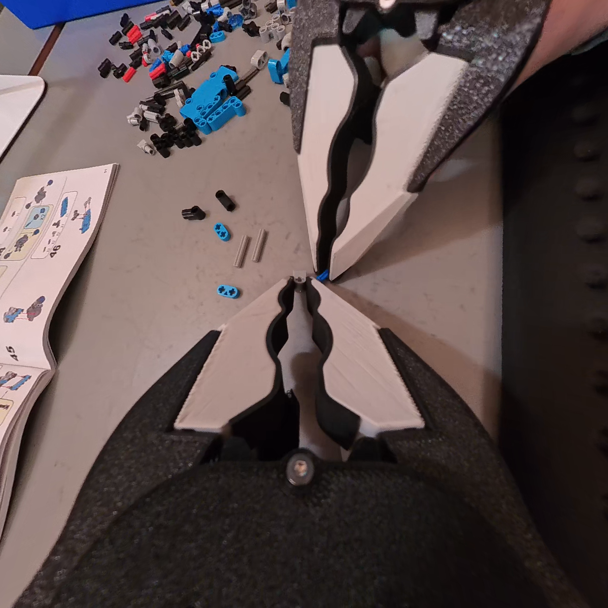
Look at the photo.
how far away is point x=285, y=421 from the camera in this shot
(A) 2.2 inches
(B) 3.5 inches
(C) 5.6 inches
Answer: C
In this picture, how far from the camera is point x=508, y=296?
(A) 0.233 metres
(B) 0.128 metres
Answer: B
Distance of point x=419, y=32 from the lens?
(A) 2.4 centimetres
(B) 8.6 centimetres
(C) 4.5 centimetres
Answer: B
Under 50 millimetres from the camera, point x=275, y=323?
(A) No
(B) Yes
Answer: A
